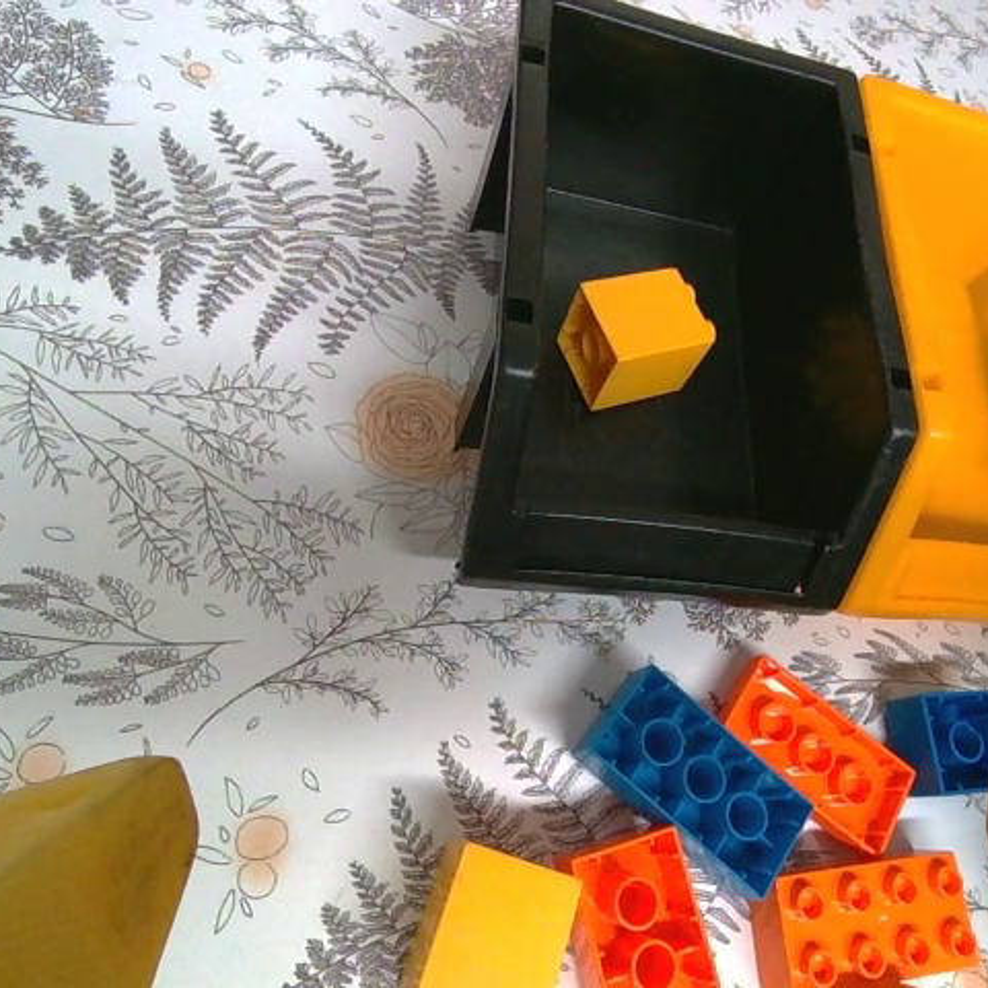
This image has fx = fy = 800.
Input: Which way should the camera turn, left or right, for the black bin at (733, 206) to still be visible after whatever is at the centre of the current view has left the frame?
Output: right
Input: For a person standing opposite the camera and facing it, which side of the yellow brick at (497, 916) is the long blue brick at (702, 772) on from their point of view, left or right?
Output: left
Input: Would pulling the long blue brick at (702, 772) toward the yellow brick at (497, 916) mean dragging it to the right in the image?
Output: no
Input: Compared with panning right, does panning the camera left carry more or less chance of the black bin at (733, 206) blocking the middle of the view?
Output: less
